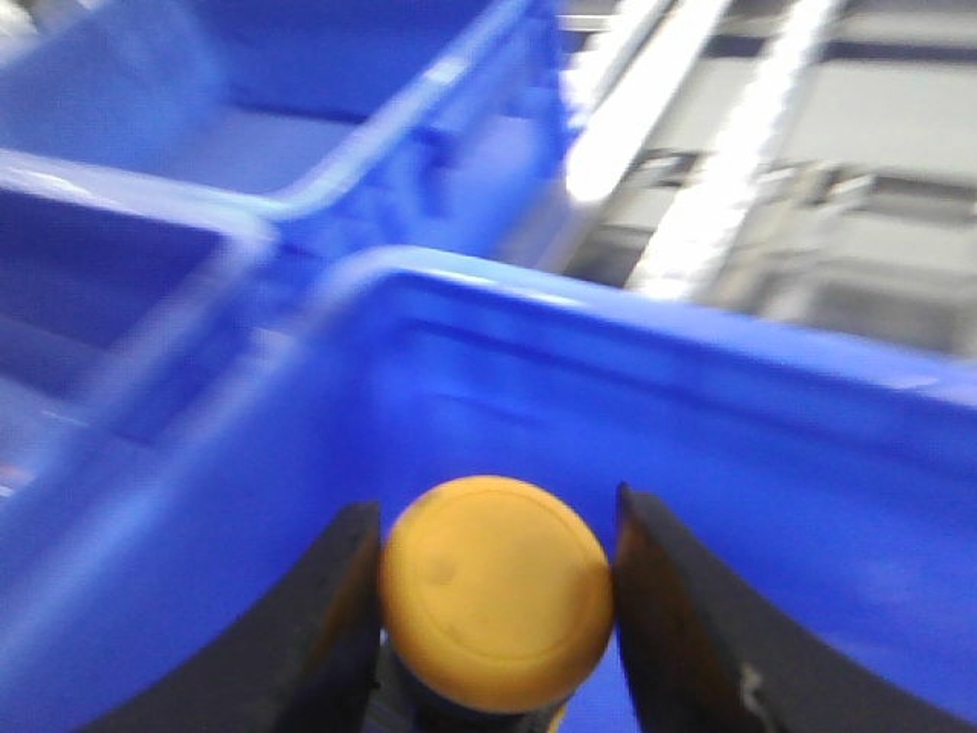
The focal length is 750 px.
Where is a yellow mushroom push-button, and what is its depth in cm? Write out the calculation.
Pixel: (496, 596)
Opposite edges: (380, 595), (611, 595)
Span in the image = 611 - 380 = 231 px
Actual span ≈ 3.2 cm
Distance = focal length · actual span / span in the image = 750 · 3.2 / 231 = 10.4 cm
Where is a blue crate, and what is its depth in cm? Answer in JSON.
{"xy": [812, 451], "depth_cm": 25.4}
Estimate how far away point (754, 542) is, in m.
0.31
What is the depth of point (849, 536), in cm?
27.7
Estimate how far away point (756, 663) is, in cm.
7.1
